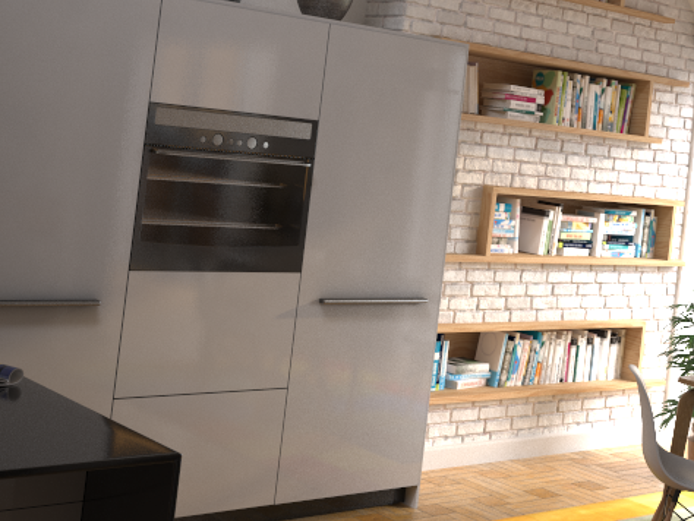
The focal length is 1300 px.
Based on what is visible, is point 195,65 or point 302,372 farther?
point 302,372

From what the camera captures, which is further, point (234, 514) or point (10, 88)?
point (234, 514)

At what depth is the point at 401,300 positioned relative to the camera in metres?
5.46

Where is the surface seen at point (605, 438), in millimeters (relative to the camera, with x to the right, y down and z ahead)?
(1410, 967, 7154)

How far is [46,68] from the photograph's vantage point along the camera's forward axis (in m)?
4.40

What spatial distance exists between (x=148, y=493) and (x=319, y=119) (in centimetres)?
258

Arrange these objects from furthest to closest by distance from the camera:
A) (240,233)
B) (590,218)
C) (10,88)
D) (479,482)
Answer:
1. (590,218)
2. (479,482)
3. (240,233)
4. (10,88)

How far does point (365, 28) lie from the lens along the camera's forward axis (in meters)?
5.18

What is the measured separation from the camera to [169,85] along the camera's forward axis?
15.4ft

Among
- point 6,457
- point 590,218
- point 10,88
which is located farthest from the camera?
point 590,218

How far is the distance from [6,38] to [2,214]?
0.57m

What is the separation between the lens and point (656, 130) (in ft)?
23.4

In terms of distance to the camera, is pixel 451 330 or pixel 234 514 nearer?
pixel 234 514

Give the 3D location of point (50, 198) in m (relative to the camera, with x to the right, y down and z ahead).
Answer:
(-0.99, -0.22, 4.49)

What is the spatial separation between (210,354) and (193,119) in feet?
2.89

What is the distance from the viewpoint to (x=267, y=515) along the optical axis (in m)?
5.34

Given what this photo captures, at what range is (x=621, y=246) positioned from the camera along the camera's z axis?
23.4 feet

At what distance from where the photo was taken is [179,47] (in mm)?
4681

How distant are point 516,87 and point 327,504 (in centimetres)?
226

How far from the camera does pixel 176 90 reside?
4706 mm

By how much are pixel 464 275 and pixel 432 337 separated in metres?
0.82

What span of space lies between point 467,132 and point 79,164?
7.55ft

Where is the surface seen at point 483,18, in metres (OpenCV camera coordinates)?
(0.66, -1.18, 6.22)
